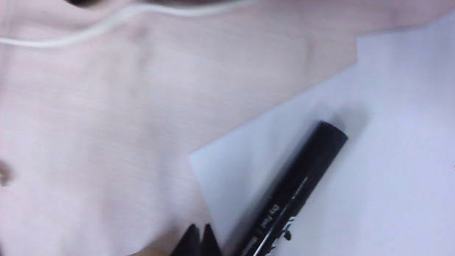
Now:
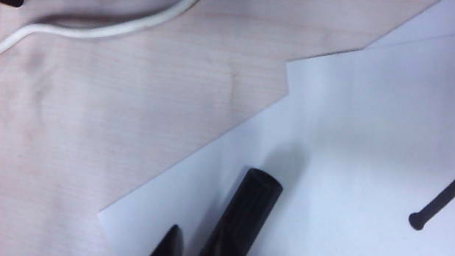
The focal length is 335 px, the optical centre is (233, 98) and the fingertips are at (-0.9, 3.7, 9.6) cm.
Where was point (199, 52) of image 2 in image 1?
[279, 28]
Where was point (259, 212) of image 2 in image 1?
[326, 156]
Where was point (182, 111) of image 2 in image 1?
[262, 76]
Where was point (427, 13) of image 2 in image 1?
out of view
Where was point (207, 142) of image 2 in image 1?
[283, 100]
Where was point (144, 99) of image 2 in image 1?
[230, 66]
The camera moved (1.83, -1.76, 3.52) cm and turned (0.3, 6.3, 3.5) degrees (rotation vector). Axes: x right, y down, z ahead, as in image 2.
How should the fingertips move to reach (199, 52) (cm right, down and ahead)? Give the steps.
Match in image 1: (279, 28)
Lens distortion: small
With the camera's turn undone = (279, 28) rotated by (-0.3, -6.3, -3.5) degrees = (238, 29)
Shift in x = 238 - 199 = 39 px
Pixels from centre = 238 - 233 = 5 px
Depth = (focal length * move right - pixels from centre * move ahead) / shift = (335 * 1.83 - 5 * 3.52) / 39 = (613.05 - 17.6) / 39 = 595.45 / 39 = 15.3 cm
Right of the camera = (x - centre x) * depth / focal length = (199 - 233) * 15.3 / 335 = -1.6 cm
Down from the camera = (y - centre y) * depth / focal length = (52 - 98) * 15.3 / 335 = -2.1 cm
Offset = (right, down, depth) - fingertips = (-1.6, -2.1, 15.3) - (-0.9, 3.7, 9.6) = (-0.7, -5.8, 5.7) cm
Would the fingertips close on that exact spot? no
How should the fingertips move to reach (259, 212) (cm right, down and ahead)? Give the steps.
Match in image 1: (326, 156)
Lens distortion: small
With the camera's turn undone = (326, 156) rotated by (-0.3, -6.3, -3.5) degrees = (291, 152)
Shift in y = 152 - 212 = -60 px
Pixels from centre = 152 - 98 = 54 px
Depth = (focal length * move down - pixels from centre * move ahead) / shift = (335 * (-1.76) - 54 * 3.52) / (-60) = (-589.6 - 190.08) / (-60) = -779.68 / (-60) = 13.0 cm
Right of the camera = (x - centre x) * depth / focal length = (259 - 233) * 13.0 / 335 = 1.0 cm
Down from the camera = (y - centre y) * depth / focal length = (212 - 98) * 13.0 / 335 = 4.4 cm
Offset = (right, down, depth) - fingertips = (1.0, 4.4, 13.0) - (-0.9, 3.7, 9.6) = (1.9, 0.7, 3.4) cm
Would the fingertips close on that exact spot? no
